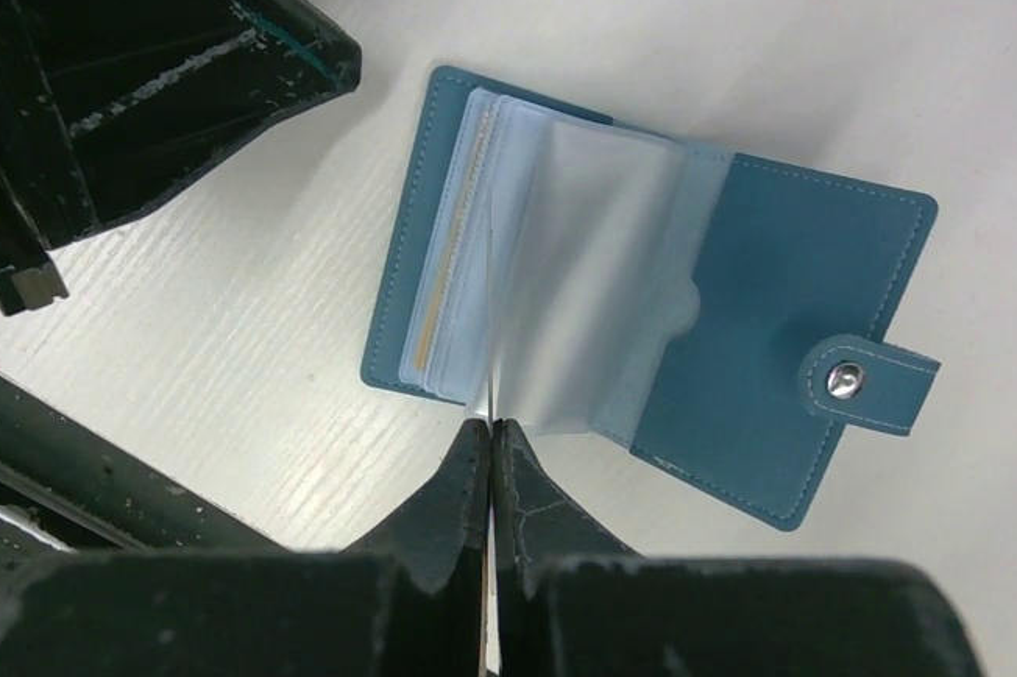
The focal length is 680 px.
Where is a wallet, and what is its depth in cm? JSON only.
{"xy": [644, 280], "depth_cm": 21.3}
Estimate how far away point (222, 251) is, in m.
0.208
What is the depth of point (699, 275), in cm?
21.6
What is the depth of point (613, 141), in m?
0.193
